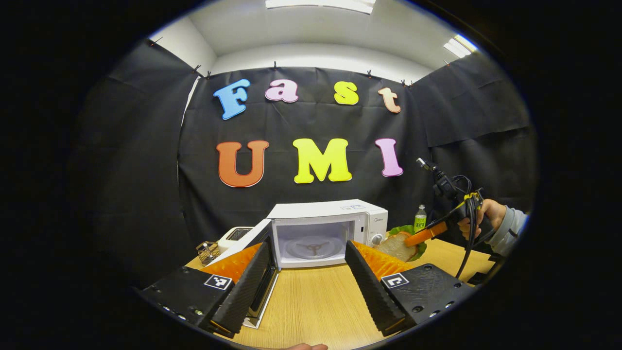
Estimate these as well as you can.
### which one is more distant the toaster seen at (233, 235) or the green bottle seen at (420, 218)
green bottle

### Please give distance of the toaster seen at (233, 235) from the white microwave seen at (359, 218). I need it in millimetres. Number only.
431

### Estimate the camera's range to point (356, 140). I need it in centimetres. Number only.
94.1

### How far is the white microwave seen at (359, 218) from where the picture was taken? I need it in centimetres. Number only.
45.9

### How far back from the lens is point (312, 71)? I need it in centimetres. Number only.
94.0

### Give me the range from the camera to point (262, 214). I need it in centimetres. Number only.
83.2

